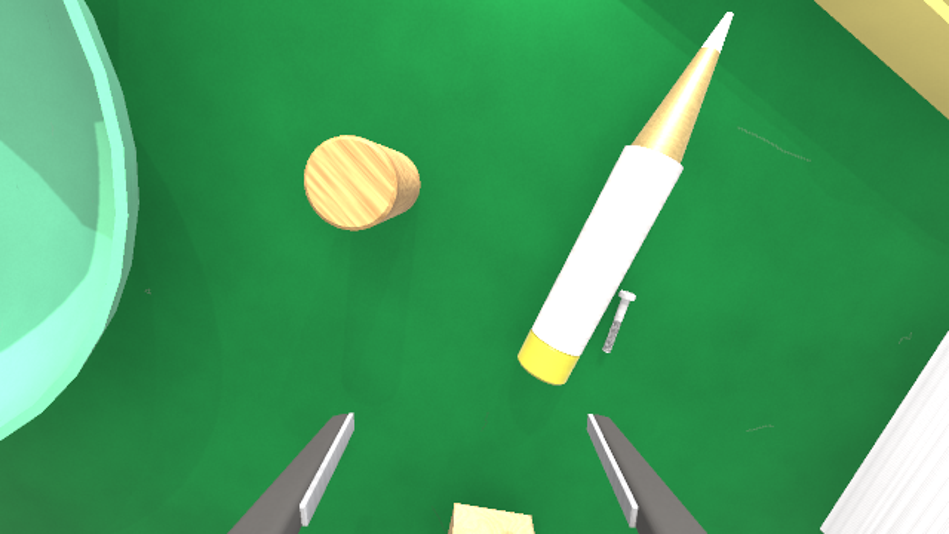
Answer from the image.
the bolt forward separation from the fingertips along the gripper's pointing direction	38 mm
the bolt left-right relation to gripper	right
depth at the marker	117 mm
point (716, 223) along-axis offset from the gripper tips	43 mm
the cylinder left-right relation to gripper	left
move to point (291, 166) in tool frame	left by 62 mm, up by 69 mm, forward by 42 mm
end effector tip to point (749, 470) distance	132 mm
